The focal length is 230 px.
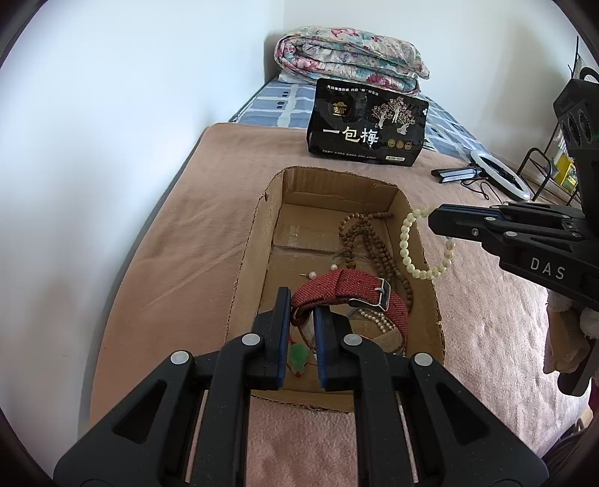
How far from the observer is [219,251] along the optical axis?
0.883 ft

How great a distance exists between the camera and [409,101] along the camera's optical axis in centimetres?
35.1

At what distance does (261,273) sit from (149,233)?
178 millimetres

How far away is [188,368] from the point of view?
0.200 ft

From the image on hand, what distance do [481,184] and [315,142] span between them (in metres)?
0.444

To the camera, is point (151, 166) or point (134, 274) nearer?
point (134, 274)

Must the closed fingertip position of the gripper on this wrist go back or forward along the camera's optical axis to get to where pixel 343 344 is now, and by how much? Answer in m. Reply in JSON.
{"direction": "back", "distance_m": 0.054}

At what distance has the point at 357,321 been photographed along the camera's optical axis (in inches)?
8.78

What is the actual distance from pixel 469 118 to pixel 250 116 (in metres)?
1.723

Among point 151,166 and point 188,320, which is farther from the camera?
point 151,166

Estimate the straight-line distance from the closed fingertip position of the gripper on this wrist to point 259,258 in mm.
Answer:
111

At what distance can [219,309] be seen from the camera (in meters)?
0.222

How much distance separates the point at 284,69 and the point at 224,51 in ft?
1.664

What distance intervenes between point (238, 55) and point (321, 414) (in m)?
0.823

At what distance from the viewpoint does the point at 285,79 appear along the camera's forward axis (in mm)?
881

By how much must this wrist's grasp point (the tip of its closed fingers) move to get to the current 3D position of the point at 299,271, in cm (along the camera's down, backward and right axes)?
(0.4, -12.8, -0.1)

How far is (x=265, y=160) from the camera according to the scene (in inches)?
16.11

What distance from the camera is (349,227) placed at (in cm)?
30.4

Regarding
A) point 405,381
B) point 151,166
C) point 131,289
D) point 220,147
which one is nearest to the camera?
point 405,381

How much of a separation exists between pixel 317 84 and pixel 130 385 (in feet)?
1.634

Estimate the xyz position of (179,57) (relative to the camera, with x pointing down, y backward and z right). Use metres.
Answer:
(-0.314, -0.270, -0.212)

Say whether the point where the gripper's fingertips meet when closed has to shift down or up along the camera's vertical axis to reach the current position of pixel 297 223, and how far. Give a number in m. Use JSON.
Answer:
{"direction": "up", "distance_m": 0.053}

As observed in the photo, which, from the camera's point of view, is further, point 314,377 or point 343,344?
point 314,377

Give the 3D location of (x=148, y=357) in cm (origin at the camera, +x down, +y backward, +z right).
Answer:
(12.4, -17.6, -15.7)

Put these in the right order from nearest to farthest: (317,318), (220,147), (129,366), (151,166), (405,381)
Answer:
(405,381), (317,318), (129,366), (151,166), (220,147)

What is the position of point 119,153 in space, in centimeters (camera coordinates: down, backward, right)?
(-10.8, -21.6, -23.3)

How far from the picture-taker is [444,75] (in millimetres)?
1076
